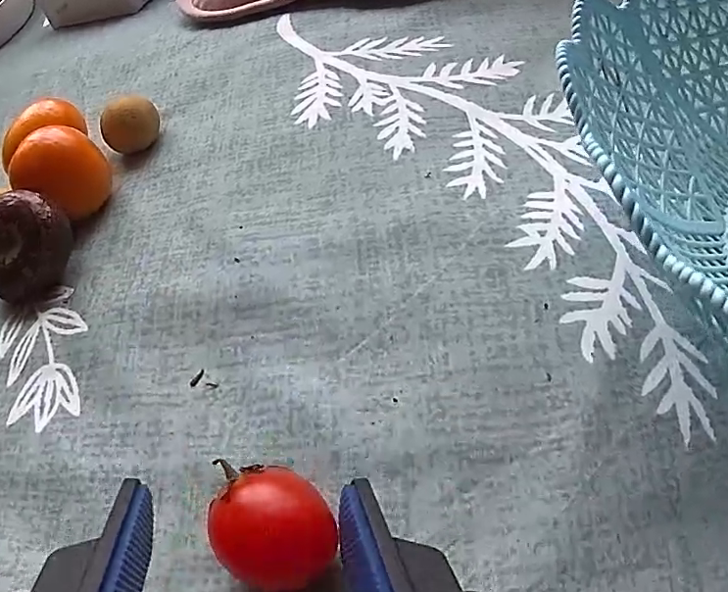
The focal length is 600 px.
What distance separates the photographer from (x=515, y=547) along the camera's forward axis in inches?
4.72

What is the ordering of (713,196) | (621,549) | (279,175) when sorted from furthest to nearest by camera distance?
1. (279,175)
2. (713,196)
3. (621,549)

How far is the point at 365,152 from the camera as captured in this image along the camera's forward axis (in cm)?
21.3

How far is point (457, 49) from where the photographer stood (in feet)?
0.815

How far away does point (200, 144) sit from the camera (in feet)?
0.775

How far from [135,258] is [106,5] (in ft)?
0.891

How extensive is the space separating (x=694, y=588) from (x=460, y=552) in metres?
0.055

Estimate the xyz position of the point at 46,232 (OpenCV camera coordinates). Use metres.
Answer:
(-0.108, -0.024, 0.186)

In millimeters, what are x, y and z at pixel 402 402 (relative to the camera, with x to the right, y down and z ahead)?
(10, 26, 148)

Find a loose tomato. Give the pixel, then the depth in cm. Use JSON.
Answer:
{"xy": [272, 528], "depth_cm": 10.8}

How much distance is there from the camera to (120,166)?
9.55 inches

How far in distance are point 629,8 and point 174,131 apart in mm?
192

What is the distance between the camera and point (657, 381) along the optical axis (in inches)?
5.47

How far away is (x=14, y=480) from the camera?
148mm

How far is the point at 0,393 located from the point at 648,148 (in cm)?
21.7

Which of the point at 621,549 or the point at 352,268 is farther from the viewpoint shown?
the point at 352,268

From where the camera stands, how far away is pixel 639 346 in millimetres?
146

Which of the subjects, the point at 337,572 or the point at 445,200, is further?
the point at 445,200
